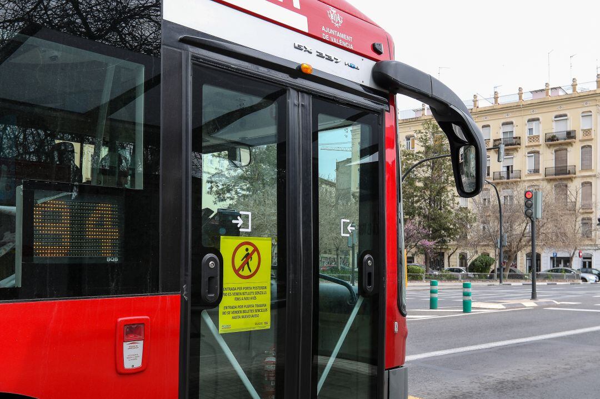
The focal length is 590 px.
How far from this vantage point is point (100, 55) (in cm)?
225

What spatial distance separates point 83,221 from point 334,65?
5.84 feet

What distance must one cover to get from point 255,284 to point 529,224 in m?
47.8

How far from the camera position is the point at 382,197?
3.58m

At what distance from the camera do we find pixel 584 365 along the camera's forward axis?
833cm

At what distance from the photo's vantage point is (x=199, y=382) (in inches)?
99.3

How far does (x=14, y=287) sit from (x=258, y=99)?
1.44 metres

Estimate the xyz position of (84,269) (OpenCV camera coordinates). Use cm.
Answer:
(-79, 26, 215)

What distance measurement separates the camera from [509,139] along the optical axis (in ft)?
194

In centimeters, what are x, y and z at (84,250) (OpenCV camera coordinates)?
(-79, 19, 215)

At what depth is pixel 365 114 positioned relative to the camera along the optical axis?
356cm

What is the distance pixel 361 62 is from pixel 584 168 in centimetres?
5834

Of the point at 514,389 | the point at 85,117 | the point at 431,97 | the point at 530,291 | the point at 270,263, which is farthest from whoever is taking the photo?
the point at 530,291

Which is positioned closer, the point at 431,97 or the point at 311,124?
the point at 311,124

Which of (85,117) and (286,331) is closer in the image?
(85,117)

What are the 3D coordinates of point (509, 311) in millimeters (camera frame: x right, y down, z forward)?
(5871, 3142, 16422)

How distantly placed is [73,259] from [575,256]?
60282 mm

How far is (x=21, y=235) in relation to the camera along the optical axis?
199cm

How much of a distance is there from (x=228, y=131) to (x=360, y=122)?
3.48 ft

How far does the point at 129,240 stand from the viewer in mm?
2277

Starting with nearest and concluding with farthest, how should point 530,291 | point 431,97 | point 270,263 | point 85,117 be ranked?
point 85,117 → point 270,263 → point 431,97 → point 530,291

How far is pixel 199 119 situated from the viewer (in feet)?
8.56

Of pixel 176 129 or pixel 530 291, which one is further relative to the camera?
pixel 530 291
